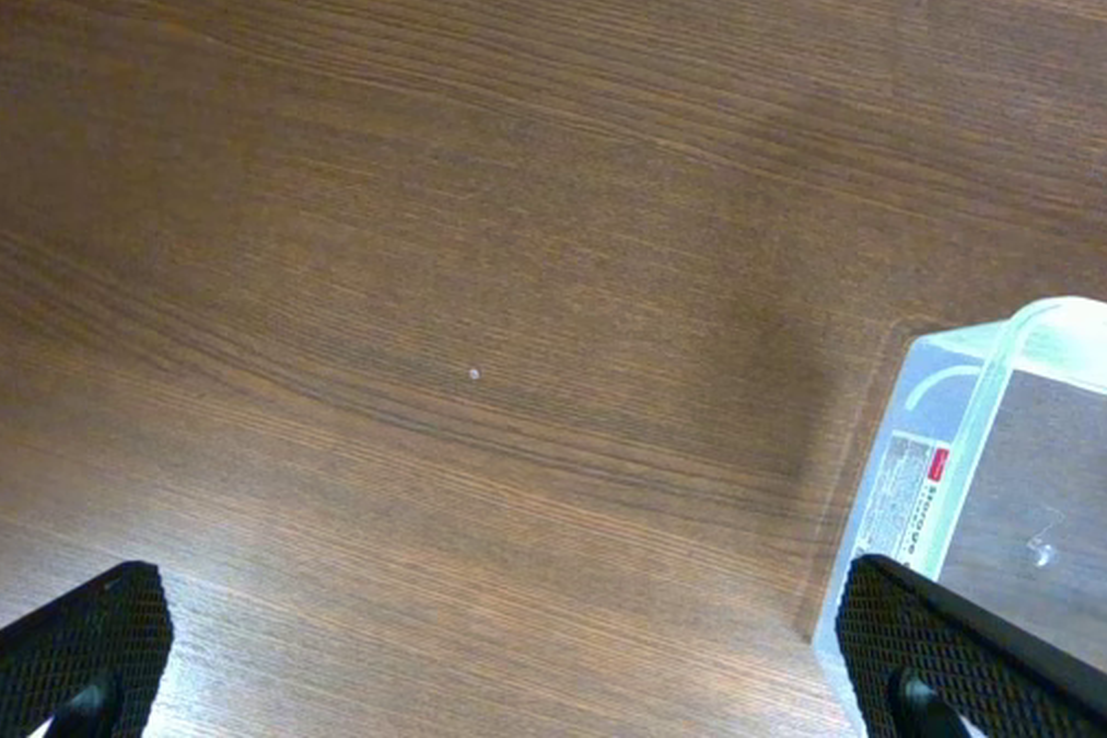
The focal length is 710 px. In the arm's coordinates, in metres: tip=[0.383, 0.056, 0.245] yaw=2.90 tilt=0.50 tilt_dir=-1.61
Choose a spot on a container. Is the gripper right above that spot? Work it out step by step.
Container: pixel (1029, 498)
Going straight down, the gripper lands at: (564, 430)
Error right in the image ≈ 0.216 m
Error up in the image ≈ -0.026 m
Image right, in the arm's axes = (cos(yaw), sin(yaw)) = (cos(2.90), sin(2.90)) = (-0.971, 0.239)
Image up, in the arm's axes = (-sin(yaw), cos(yaw)) = (-0.239, -0.971)
Move = error right × image right + error up × image up = 0.216 × (-0.971, 0.239) + (-0.026) × (-0.239, -0.971) = (-0.204, 0.077) m
New position = tip + move = (0.383, 0.056) + (-0.204, 0.077) = (0.179, 0.133) m
Distance to move = √((-0.204)² + 0.077²) = 0.218 m
Lined up (within 0.02 m)? 0.218 ≥ 0.02, so no
